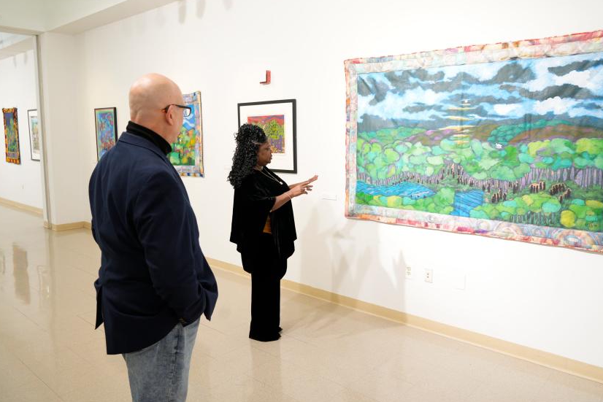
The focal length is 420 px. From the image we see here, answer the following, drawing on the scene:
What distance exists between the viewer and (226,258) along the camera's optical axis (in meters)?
5.38

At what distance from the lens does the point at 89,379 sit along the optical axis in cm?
291

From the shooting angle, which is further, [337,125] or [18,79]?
[18,79]

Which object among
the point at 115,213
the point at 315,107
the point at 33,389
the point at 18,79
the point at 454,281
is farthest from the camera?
the point at 18,79

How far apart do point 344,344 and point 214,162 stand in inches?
117

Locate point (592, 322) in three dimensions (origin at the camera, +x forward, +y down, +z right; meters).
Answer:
(2.81, 0.81, 1.94)

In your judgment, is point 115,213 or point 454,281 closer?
point 115,213

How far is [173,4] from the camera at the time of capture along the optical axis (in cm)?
552

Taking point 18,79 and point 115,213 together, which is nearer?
point 115,213

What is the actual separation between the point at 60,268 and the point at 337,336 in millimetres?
3886

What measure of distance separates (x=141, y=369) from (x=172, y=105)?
3.38ft

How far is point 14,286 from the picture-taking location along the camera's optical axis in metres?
4.74

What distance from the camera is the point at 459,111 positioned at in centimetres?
320

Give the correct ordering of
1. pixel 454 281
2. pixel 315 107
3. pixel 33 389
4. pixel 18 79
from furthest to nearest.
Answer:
1. pixel 18 79
2. pixel 315 107
3. pixel 454 281
4. pixel 33 389

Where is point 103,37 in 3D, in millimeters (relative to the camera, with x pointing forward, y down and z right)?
(6862, -2690, -3255)

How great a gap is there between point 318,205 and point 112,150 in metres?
2.75

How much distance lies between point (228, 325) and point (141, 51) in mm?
4424

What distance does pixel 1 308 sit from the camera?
4118mm

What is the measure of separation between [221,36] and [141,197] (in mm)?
4060

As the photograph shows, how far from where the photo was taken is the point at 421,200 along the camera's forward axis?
3487 millimetres

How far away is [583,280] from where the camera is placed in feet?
9.25

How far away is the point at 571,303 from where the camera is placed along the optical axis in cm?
288

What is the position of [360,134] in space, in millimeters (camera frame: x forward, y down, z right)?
(3810, -608, 537)
